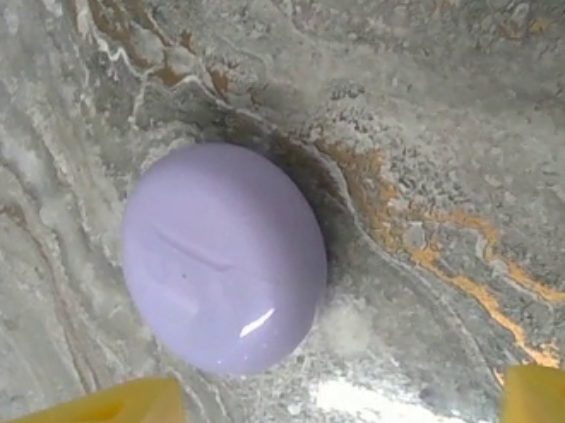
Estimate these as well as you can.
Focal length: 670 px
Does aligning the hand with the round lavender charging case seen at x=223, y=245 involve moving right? No
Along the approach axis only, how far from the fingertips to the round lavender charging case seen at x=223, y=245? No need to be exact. Approximately 0.04m
